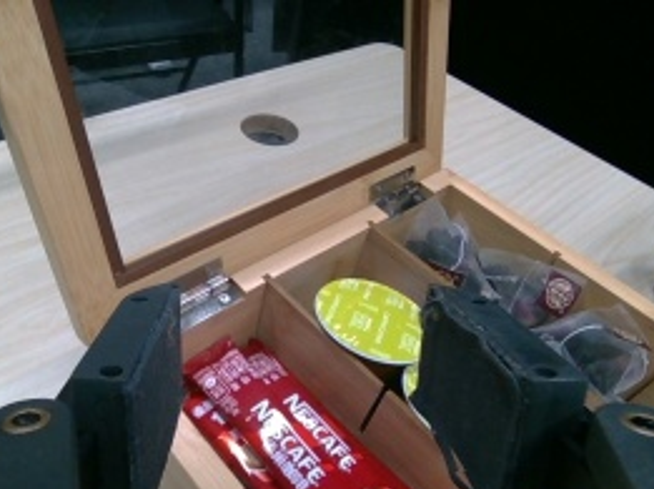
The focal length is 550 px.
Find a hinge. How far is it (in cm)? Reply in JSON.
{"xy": [211, 292], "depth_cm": 23.0}
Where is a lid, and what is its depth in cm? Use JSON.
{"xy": [179, 181], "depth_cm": 21.9}
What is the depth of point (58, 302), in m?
0.310
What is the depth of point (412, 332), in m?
0.230
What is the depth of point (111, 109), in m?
0.191
